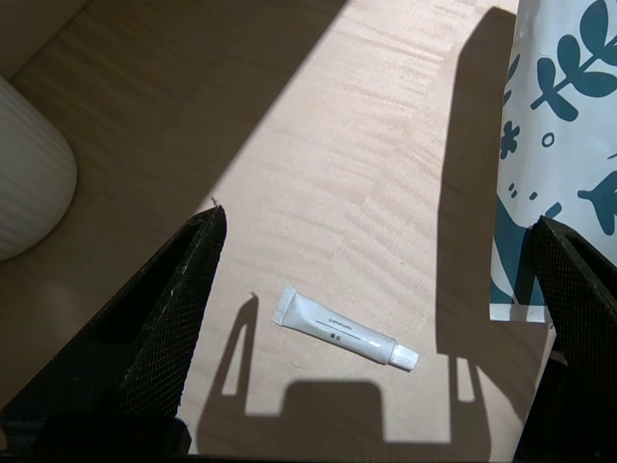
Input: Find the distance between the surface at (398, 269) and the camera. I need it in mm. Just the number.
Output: 219
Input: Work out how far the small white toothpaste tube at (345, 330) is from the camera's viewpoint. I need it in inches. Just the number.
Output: 7.9
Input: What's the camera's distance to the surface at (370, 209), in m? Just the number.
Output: 0.232
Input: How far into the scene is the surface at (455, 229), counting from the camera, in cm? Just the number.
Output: 22.6
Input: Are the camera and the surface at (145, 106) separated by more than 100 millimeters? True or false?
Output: true
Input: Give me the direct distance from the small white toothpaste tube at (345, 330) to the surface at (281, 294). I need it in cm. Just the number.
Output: 3.9
